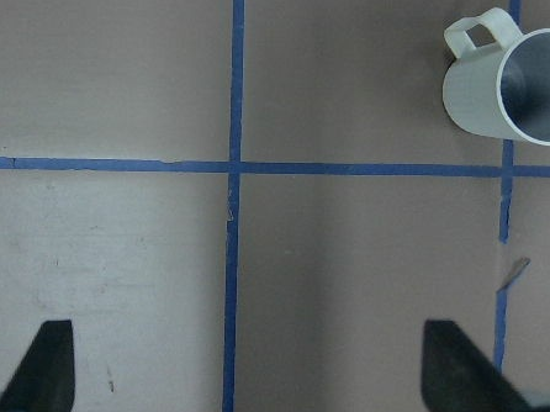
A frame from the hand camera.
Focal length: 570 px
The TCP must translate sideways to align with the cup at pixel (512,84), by 259 millimeters right.
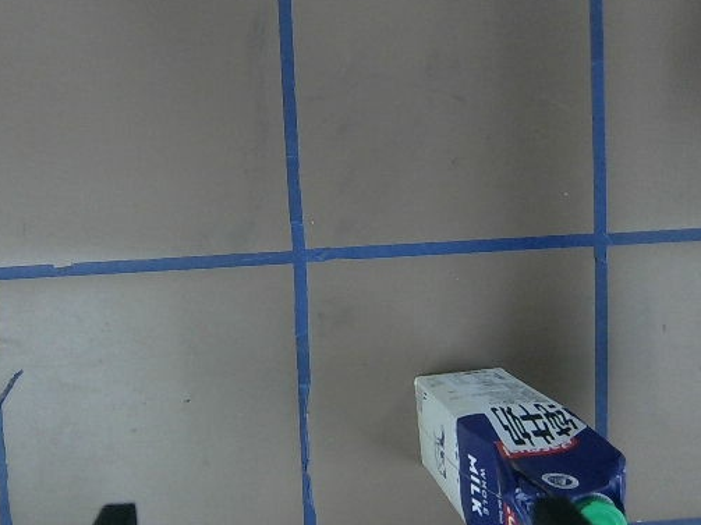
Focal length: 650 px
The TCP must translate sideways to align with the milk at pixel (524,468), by 118 millimeters right.
